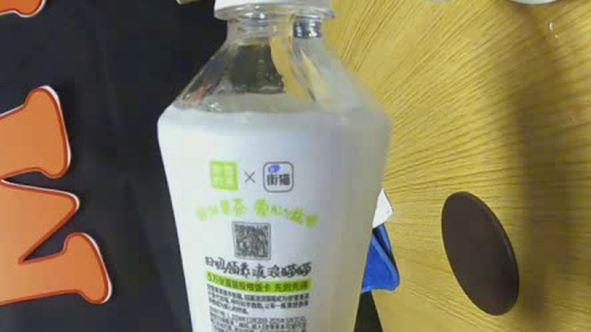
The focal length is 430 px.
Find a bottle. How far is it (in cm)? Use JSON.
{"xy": [275, 130], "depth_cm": 8.7}
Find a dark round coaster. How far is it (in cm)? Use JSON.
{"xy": [476, 240], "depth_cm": 27.7}
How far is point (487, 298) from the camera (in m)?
0.28
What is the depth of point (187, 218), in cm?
10.3
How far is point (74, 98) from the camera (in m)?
0.60
